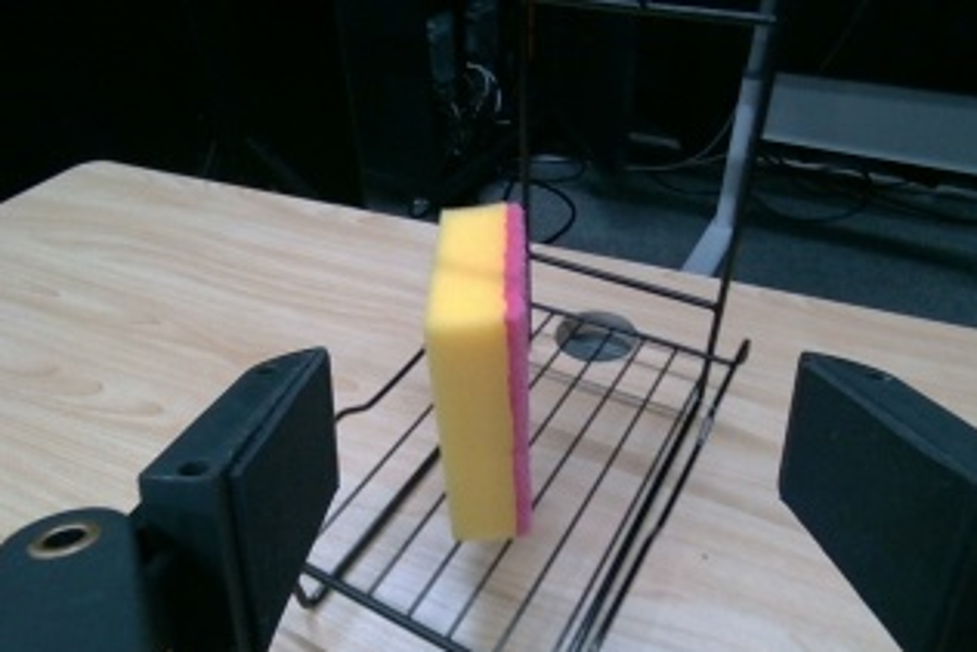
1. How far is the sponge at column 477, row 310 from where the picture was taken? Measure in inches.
~7.7in.
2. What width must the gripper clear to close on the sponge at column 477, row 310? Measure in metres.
~0.029m.
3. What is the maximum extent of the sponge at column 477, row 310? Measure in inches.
~4.9in.
